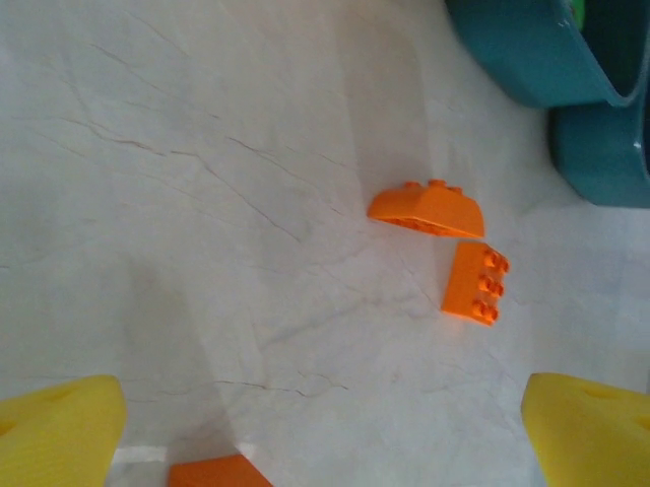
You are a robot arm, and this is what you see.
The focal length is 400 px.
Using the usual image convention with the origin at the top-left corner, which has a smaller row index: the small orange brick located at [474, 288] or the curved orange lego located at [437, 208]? The curved orange lego
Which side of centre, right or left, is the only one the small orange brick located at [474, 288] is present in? Right
